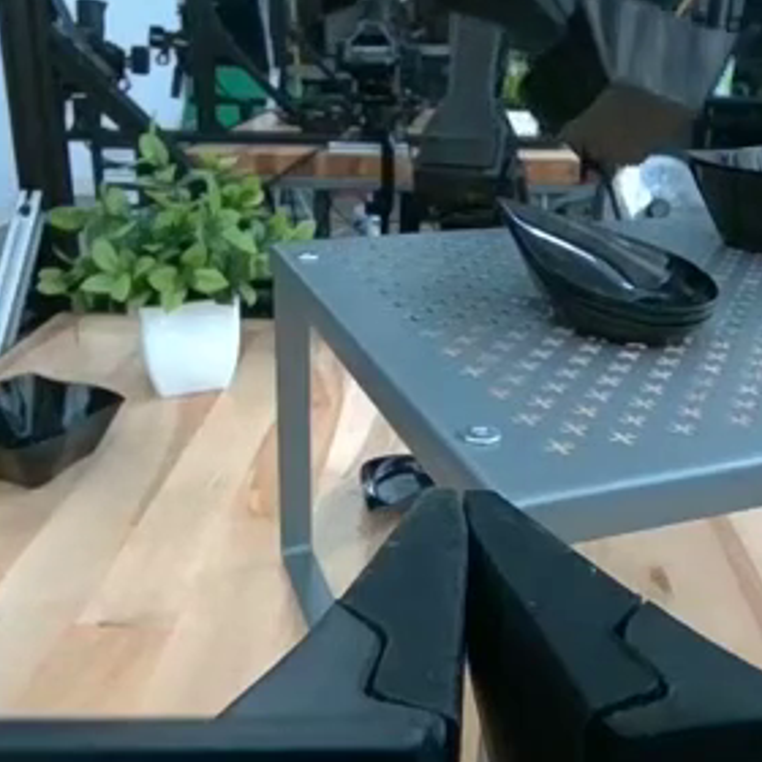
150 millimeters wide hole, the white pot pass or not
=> yes
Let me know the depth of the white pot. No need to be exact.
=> around 581 millimeters
